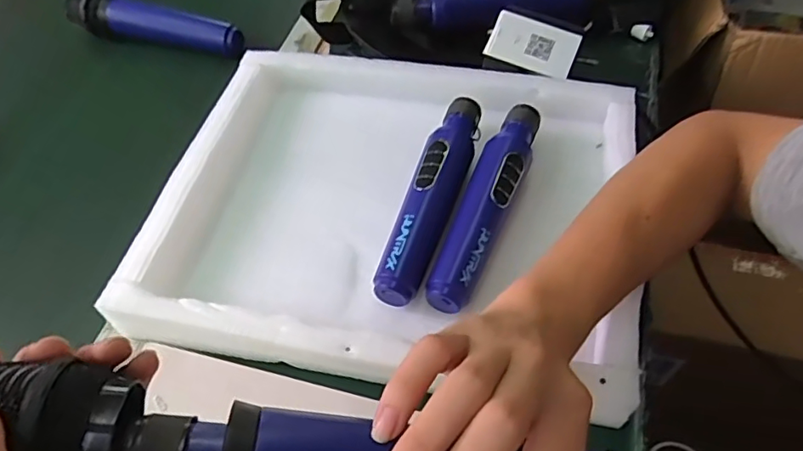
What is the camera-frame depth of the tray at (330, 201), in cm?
43.5
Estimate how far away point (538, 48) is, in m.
0.51
